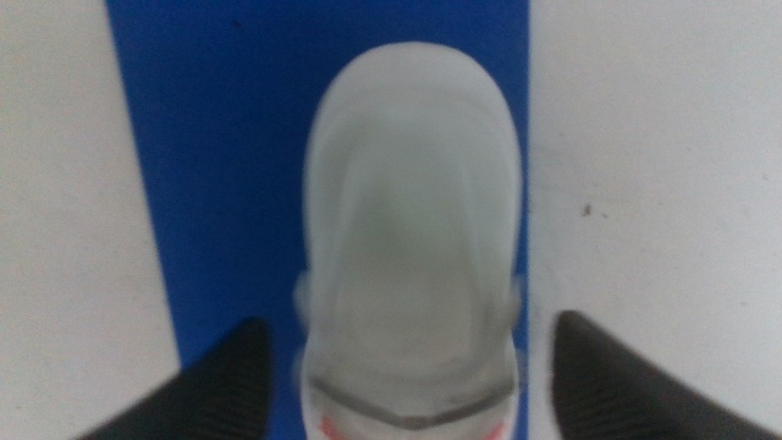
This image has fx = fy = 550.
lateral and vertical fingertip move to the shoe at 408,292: 1 mm left, 4 mm up
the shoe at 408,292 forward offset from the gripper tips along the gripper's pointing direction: 21 mm
